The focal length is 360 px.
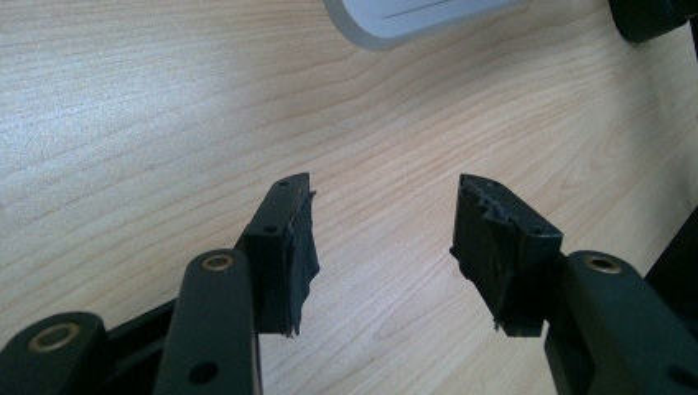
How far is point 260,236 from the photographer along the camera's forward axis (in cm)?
7.4

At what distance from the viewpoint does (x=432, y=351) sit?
0.19 metres

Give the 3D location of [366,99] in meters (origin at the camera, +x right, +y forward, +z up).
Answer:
(0.008, 0.173, 0.048)

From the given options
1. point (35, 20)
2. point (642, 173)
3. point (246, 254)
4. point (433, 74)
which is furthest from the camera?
point (642, 173)

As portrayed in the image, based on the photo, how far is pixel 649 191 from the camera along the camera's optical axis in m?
0.34

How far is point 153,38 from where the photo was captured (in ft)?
0.42

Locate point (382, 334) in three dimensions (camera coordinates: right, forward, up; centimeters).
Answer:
(1.6, 17.2, -6.6)

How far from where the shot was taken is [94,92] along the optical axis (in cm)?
11.7

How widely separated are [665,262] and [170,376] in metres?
0.47

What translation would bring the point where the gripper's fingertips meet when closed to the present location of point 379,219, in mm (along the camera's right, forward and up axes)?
(5, 63, -9)

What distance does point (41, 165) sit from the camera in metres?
0.11

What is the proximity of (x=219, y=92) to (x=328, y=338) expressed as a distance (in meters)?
0.11

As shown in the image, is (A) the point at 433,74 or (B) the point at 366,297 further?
(A) the point at 433,74

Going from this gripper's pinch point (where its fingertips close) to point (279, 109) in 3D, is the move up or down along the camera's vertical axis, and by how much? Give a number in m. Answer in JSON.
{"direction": "up", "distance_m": 0.039}

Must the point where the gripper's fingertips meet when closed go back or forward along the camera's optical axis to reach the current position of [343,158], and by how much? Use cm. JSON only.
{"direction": "forward", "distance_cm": 5.4}

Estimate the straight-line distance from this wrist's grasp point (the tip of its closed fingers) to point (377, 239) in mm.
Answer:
64

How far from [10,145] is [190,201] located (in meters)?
0.05

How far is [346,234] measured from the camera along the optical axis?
16.4 cm

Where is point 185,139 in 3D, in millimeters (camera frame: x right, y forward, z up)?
(-60, 131, 22)

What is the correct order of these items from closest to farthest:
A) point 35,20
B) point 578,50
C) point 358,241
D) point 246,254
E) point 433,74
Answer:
point 246,254 < point 35,20 < point 358,241 < point 433,74 < point 578,50

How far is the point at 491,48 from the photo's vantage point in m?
0.23

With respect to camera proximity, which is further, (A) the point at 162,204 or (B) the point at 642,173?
(B) the point at 642,173

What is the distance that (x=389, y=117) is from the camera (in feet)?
0.59

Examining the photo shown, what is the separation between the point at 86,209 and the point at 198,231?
0.04m

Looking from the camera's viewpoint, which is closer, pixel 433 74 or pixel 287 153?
pixel 287 153

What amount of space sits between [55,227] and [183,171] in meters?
0.04

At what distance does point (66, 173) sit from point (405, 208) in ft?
0.46
